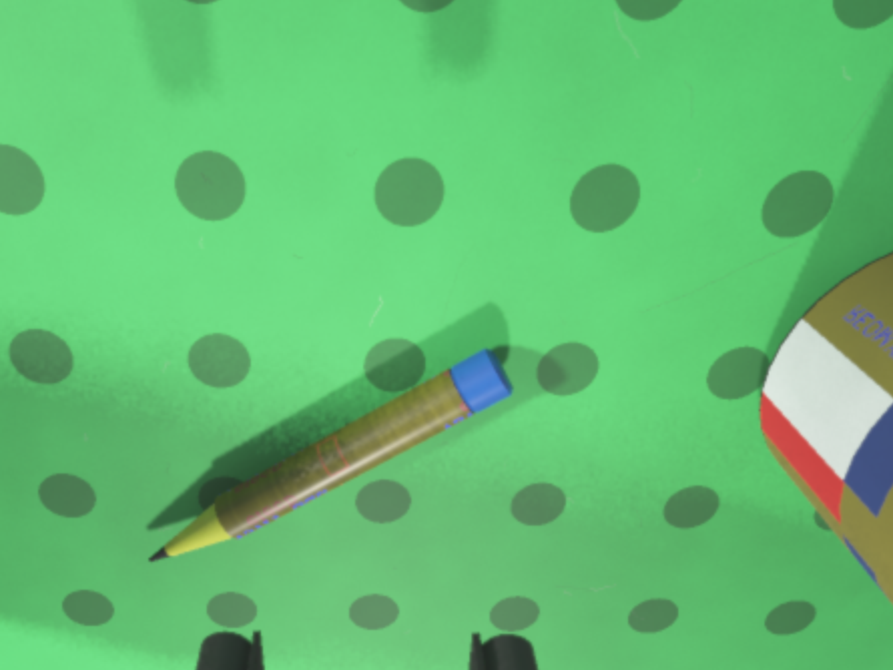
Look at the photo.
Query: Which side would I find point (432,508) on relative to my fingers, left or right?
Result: right
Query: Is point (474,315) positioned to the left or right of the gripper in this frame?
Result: right
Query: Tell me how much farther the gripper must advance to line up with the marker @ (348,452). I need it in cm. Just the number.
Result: 6.5
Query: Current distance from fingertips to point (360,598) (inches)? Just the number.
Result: 4.0
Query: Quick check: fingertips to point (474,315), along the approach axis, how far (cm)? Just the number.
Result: 7.9
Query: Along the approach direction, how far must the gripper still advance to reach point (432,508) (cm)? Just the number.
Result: 7.8
